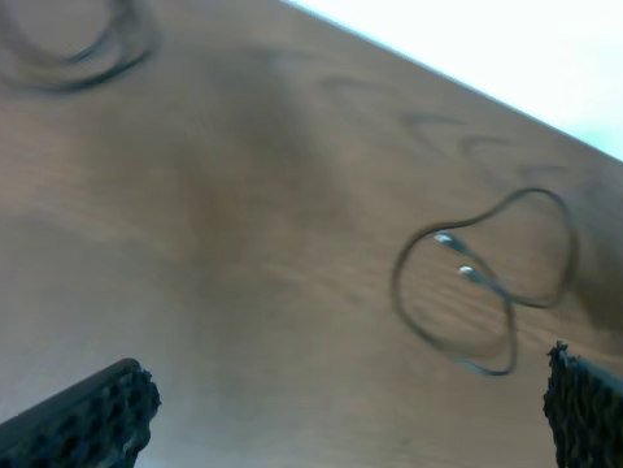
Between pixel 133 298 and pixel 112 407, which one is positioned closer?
pixel 112 407

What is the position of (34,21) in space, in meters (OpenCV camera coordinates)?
(-0.262, -0.202, 0.427)

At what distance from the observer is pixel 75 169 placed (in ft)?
1.315

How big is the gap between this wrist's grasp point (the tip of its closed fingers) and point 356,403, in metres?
0.355

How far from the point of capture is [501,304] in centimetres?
50.9

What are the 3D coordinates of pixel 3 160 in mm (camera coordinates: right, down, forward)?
(-262, -63, 385)

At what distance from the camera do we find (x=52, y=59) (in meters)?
0.422

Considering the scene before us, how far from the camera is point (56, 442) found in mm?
72

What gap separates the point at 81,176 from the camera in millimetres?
401

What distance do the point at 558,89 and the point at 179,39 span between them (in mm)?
501

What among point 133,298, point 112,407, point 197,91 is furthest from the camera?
point 197,91

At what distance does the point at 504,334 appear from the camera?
0.498m

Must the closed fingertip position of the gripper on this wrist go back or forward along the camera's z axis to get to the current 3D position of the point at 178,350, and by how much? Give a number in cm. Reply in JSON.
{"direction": "forward", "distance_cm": 29.1}

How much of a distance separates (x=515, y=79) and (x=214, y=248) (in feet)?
1.541

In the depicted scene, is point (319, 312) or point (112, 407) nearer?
point (112, 407)

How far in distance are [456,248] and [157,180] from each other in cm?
34.6

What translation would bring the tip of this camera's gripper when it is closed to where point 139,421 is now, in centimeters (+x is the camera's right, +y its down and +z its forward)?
(-4.7, 0.8, 0.3)

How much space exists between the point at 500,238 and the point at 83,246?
1.550 feet

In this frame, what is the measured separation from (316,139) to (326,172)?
0.134ft

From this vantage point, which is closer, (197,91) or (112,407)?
(112,407)

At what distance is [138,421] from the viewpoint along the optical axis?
0.097 m

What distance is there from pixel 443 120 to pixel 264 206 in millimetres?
285

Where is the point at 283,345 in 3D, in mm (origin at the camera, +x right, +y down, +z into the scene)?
(-26, 108, 414)

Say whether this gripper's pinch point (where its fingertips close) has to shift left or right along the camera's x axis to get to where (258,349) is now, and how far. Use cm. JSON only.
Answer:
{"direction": "left", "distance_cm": 5.7}

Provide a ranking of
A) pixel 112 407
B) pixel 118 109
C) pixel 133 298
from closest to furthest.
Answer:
pixel 112 407, pixel 133 298, pixel 118 109

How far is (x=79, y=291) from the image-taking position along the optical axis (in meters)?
0.375

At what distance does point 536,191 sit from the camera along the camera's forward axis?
22.97 inches
